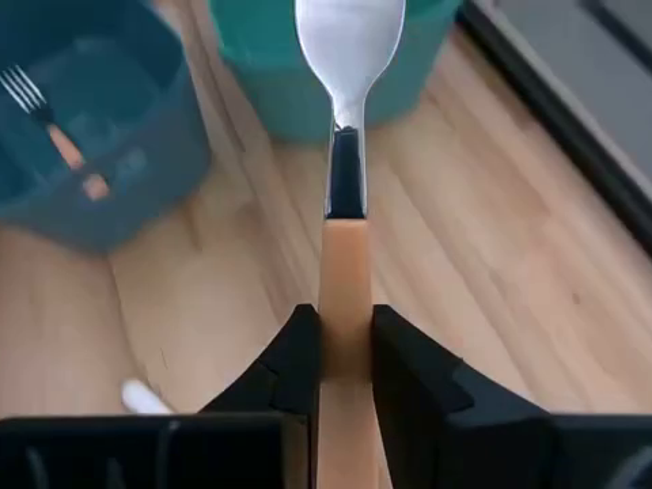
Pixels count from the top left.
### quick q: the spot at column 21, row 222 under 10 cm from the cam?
Nope

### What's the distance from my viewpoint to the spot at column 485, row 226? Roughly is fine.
36 cm

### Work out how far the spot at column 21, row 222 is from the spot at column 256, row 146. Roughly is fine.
20 cm

